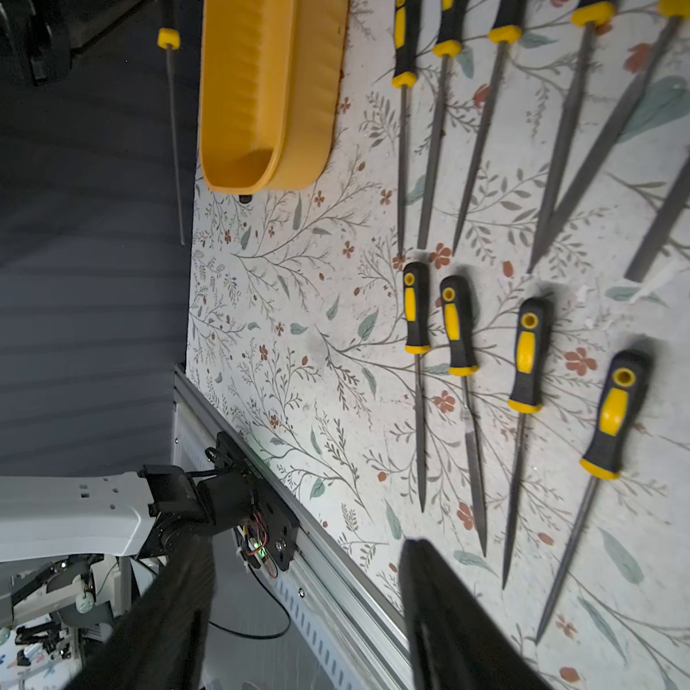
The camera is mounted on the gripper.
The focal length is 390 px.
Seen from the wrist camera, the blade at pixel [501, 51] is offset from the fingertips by 112 millimeters right.
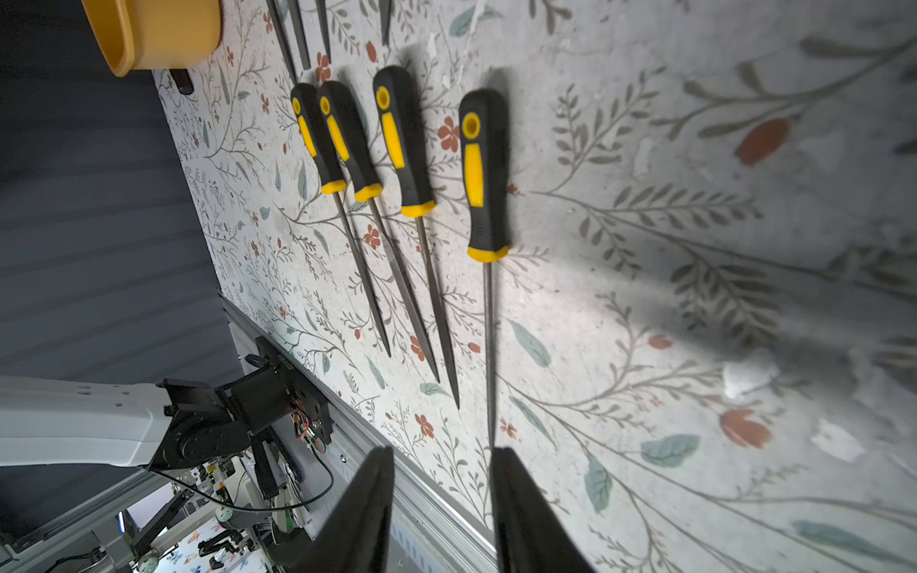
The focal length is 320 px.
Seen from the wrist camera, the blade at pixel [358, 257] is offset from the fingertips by 61 millimeters left.
